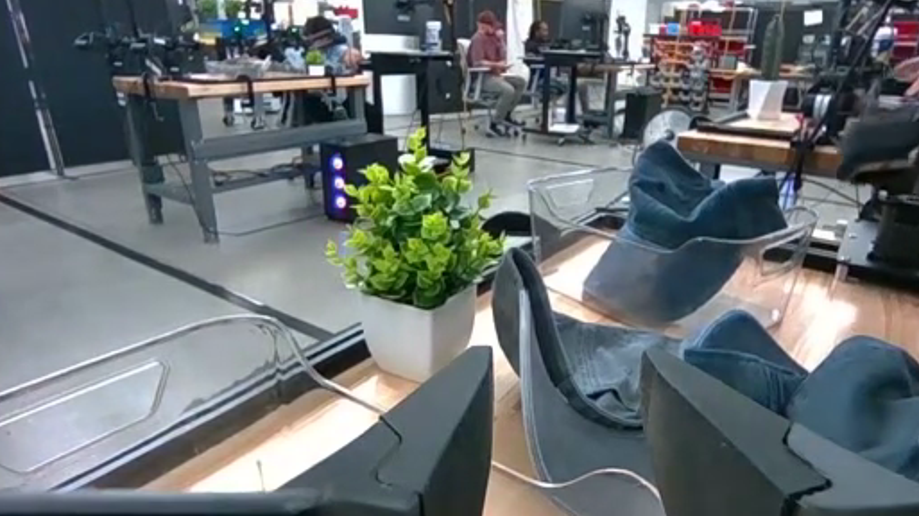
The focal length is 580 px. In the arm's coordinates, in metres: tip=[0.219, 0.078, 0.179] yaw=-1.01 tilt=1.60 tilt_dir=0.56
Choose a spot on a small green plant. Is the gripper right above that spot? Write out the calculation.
Small green plant: at (423, 251)
Spot straight below the gripper: below the image
Gap right in the image: about -0.077 m
Gap up in the image: about 0.280 m
Image right, in the arm's axes = (cos(yaw), sin(yaw)) = (cos(-1.01), sin(-1.01)) = (0.532, -0.847)
Image up, in the arm's axes = (-sin(yaw), cos(yaw)) = (0.847, 0.532)
Move = gap right * image right + gap up * image up = -0.077 * (0.532, -0.847) + 0.280 * (0.847, 0.532) = (0.196, 0.214) m
Target = tip + move = (0.219, 0.078) + (0.196, 0.214) = (0.415, 0.292) m
Length of the move = sqrt(0.196^2 + 0.214^2) = 0.290 m
Lined up (within 0.02 m)? 0.290 >= 0.02, so no
